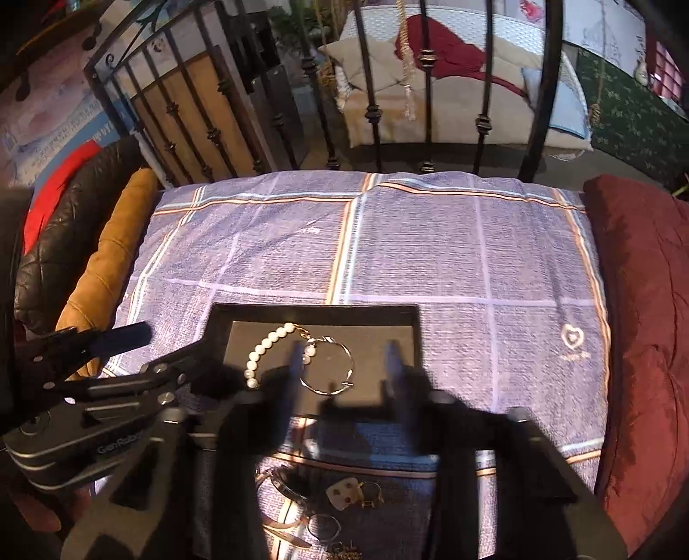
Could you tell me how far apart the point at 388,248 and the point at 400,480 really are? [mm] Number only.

235

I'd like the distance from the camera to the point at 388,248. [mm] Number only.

292

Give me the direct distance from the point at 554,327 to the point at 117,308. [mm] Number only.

590

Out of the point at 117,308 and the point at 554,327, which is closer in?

point at 554,327

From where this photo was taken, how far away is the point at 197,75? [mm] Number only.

438

